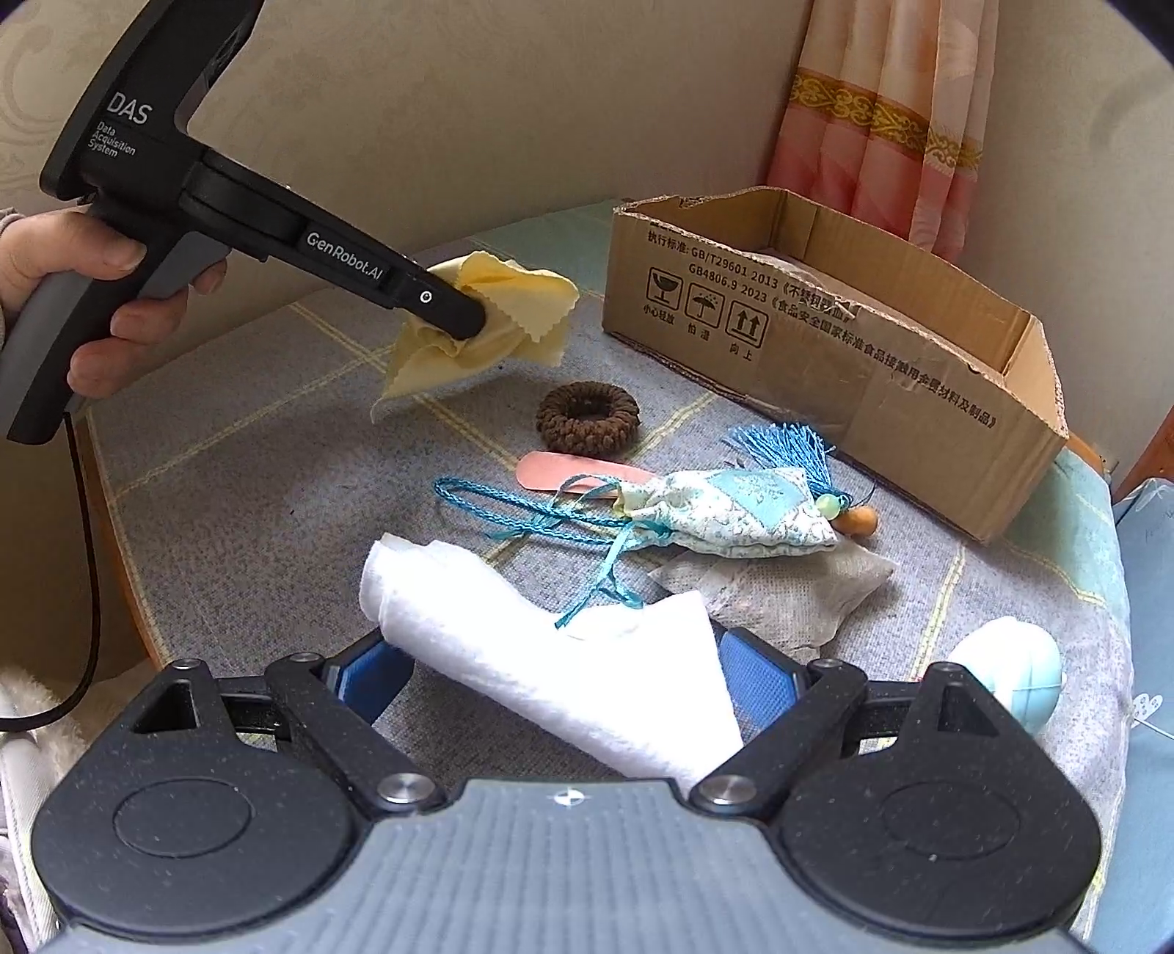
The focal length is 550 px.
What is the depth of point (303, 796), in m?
0.05
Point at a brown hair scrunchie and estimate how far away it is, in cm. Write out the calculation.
Position in the image: (588, 417)
Endpoints: (536, 411), (639, 427)
Size in the image = √((639 - 536)² + (427 - 411)²) = 104 px
True size ≈ 4.5 cm
Distance from the camera = focal length × true size / size in the image = 550 × 4.5 / 104 = 23.8 cm
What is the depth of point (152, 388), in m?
0.24
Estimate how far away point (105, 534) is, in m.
0.18
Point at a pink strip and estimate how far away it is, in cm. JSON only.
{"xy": [558, 470], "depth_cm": 22.2}
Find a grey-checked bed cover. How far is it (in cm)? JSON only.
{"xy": [243, 500], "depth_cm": 19.8}
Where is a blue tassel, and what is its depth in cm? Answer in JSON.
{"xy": [782, 448], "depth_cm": 24.5}
